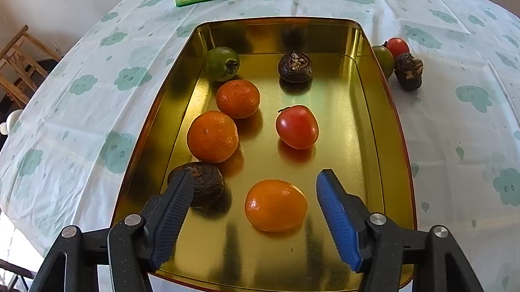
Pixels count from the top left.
To reach the dark fruit at (x=409, y=71), the red tomato at (x=297, y=126) would have to move horizontally in the image, toward the right.
In image terms, the vertical direction the gold tin tray at (x=389, y=143) must move to reach the green tomato at (x=223, y=63) is up.
In the photo, the red tomato at (x=297, y=126) appears, relative to the gold tin tray at (x=389, y=143), more to the left.
Along the camera's depth axis, the green tomato at (x=223, y=63) relative to the gold tin tray at (x=389, y=143) is farther.
Considering only the image's vertical axis, the way the red tomato at (x=297, y=126) lies from the dark fruit at (x=409, y=71) is down.
If the gold tin tray at (x=389, y=143) were picked up and set down at the green tomato at (x=223, y=63), it would have traveled across the image to the left.
